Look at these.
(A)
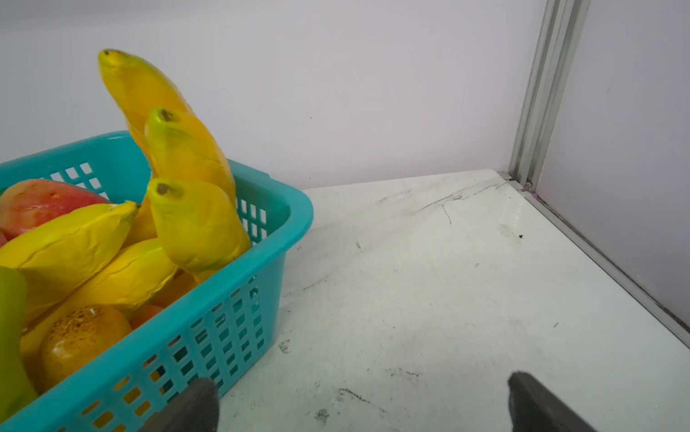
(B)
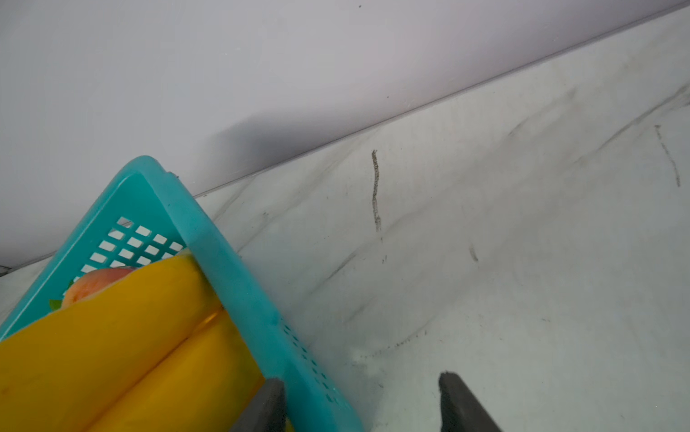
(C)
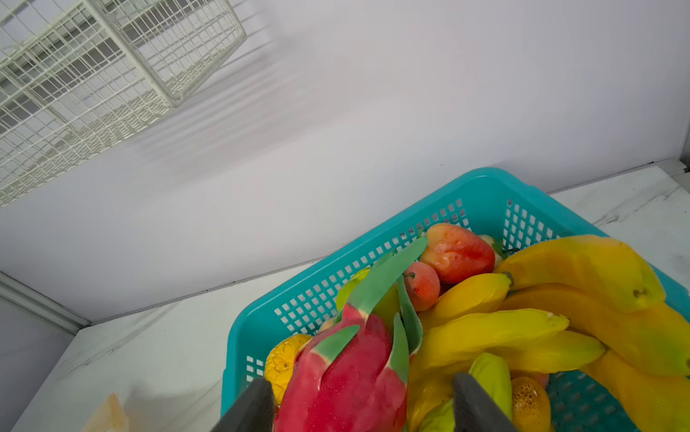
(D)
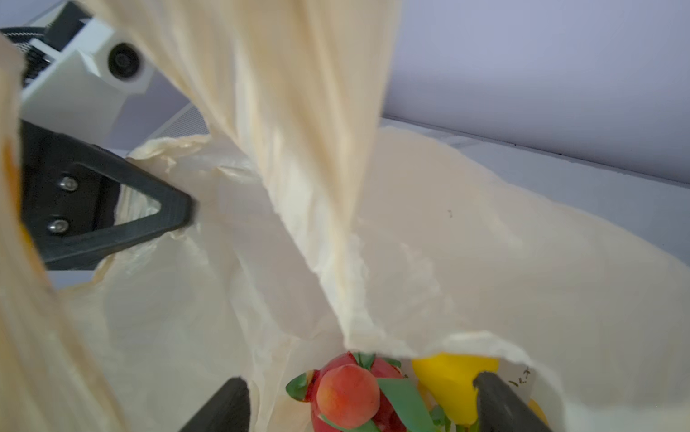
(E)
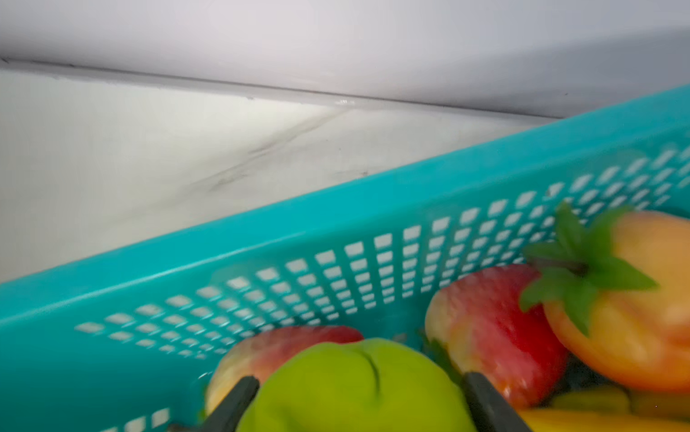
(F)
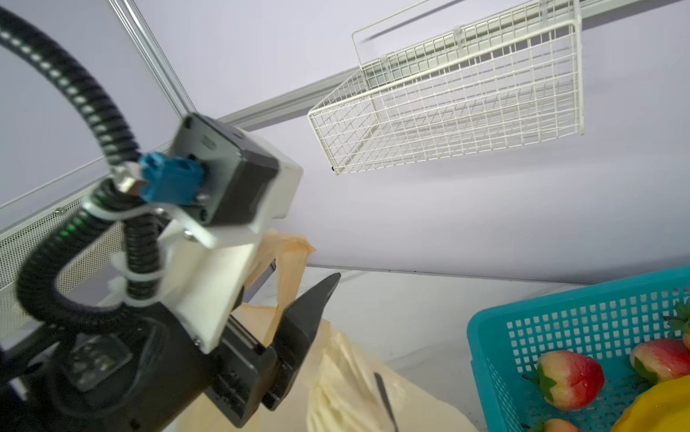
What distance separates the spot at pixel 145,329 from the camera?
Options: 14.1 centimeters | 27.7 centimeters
14.1 centimeters
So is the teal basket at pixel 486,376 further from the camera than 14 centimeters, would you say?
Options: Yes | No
Yes
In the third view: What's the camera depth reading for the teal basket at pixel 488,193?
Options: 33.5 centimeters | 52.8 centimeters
33.5 centimeters
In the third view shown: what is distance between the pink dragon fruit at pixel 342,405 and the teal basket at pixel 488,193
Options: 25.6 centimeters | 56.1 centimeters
25.6 centimeters
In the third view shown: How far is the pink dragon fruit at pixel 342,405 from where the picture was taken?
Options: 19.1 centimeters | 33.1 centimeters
19.1 centimeters
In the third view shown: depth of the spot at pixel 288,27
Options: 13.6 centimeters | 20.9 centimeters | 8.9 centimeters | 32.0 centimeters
32.0 centimeters
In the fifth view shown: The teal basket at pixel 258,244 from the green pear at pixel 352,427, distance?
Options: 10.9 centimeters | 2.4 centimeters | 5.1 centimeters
5.1 centimeters
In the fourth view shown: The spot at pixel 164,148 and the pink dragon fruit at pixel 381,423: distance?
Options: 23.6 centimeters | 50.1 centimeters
23.6 centimeters
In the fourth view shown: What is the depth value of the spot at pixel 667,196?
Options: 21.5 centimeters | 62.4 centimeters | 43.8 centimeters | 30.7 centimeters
30.7 centimeters
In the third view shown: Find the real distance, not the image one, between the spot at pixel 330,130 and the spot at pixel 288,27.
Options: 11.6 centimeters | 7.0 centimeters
11.6 centimeters
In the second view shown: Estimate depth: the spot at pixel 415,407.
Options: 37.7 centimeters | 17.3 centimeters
17.3 centimeters
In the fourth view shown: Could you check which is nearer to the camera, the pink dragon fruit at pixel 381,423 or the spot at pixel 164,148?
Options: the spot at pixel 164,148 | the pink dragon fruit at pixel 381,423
the spot at pixel 164,148
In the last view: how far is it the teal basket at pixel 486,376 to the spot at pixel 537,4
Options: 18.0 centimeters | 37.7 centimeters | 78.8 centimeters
37.7 centimeters
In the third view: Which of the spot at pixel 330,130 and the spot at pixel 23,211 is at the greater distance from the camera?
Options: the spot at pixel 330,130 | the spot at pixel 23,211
the spot at pixel 23,211
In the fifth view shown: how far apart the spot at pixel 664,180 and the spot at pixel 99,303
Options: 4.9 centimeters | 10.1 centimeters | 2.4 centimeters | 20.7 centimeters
20.7 centimeters
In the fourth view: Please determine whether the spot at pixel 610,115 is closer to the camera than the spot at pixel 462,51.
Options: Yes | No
Yes
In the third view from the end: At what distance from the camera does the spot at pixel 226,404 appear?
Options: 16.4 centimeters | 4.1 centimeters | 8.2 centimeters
8.2 centimeters
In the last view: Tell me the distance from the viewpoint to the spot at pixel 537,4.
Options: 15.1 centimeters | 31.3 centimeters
31.3 centimeters
